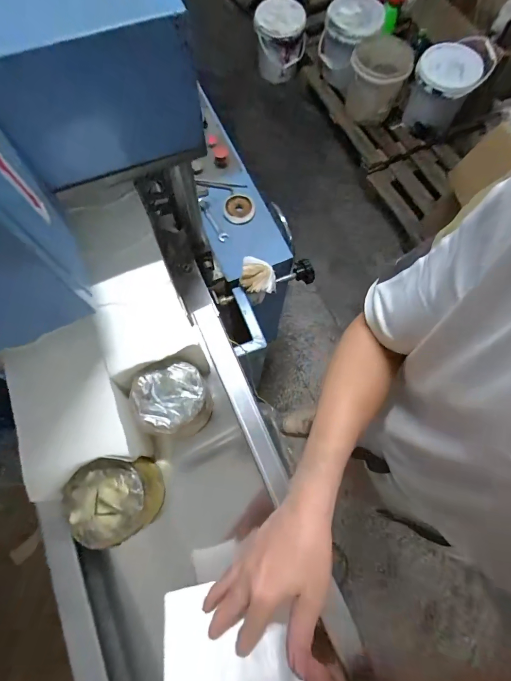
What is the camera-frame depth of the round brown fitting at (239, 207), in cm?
80.4
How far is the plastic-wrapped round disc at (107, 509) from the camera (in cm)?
41.8
